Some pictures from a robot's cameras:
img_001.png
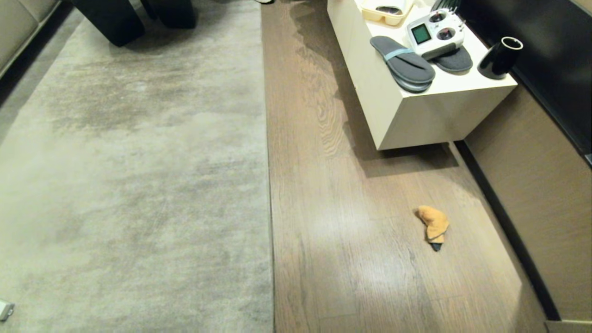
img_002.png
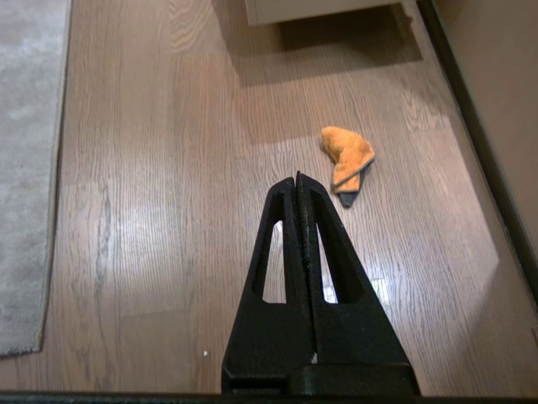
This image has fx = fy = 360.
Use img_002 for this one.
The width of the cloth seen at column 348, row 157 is 8.5 cm.
